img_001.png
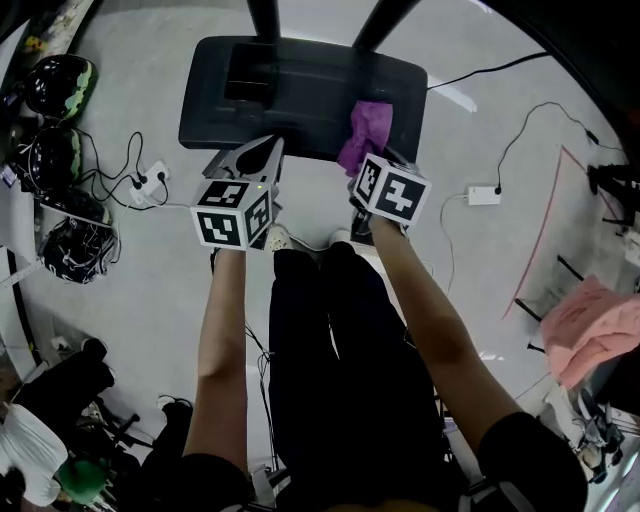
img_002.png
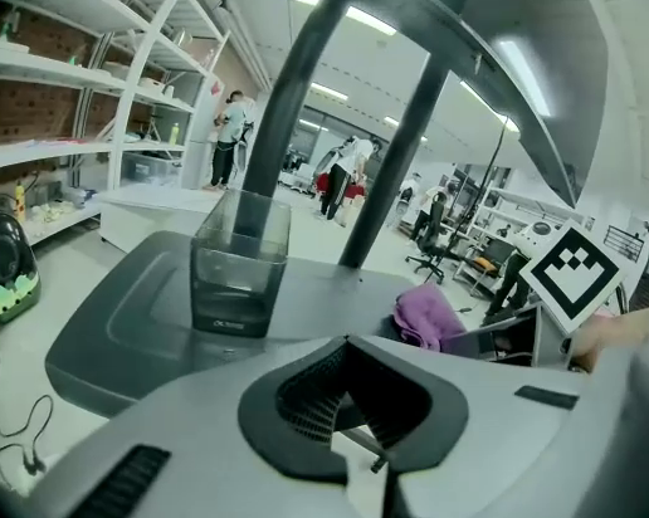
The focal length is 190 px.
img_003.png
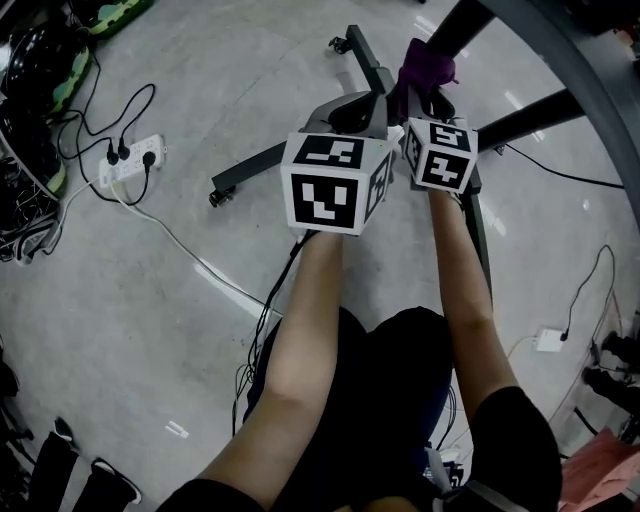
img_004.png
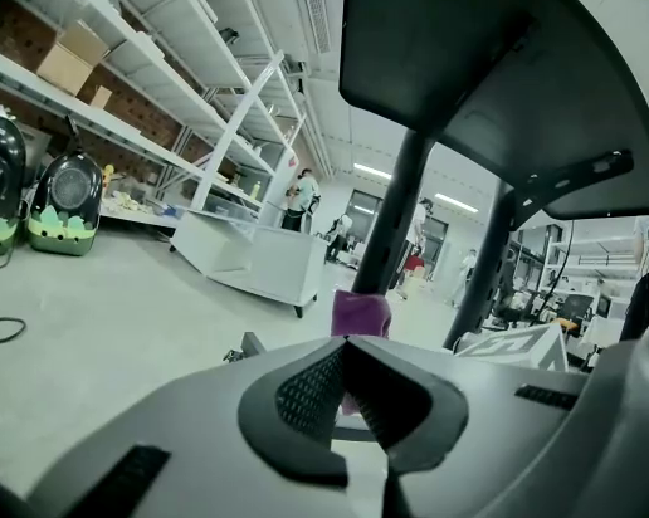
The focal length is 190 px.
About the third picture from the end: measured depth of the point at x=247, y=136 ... 2.54 metres
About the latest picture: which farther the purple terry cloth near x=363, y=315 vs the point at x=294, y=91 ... the point at x=294, y=91
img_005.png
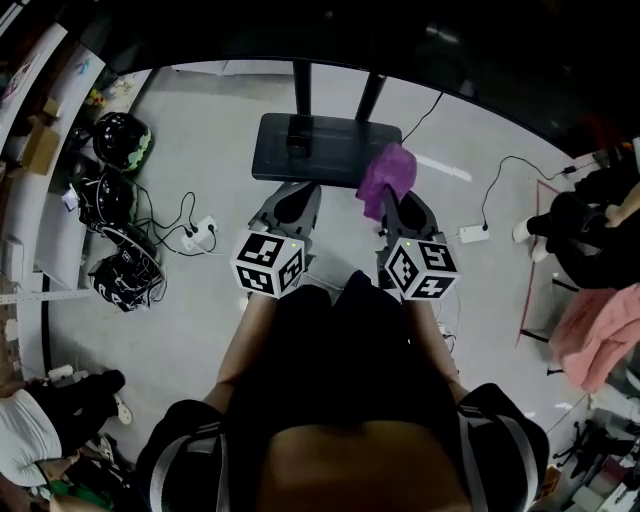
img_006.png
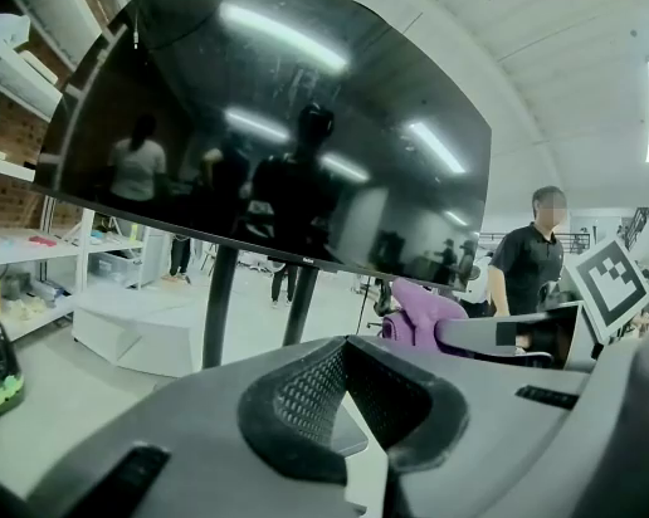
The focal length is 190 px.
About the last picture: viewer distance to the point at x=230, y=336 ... 1.76 metres
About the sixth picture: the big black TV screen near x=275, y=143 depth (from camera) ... 0.29 metres
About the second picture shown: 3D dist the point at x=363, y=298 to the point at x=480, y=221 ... 4.32 metres
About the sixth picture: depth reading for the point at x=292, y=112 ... 0.29 metres
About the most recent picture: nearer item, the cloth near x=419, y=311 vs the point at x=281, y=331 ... the cloth near x=419, y=311
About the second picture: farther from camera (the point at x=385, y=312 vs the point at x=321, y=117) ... the point at x=321, y=117
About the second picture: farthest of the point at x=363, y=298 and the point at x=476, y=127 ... the point at x=476, y=127
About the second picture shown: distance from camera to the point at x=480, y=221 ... 3.15 metres
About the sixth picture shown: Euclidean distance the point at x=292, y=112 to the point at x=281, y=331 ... 2.25 metres
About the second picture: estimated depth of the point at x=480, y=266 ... 2.37 metres
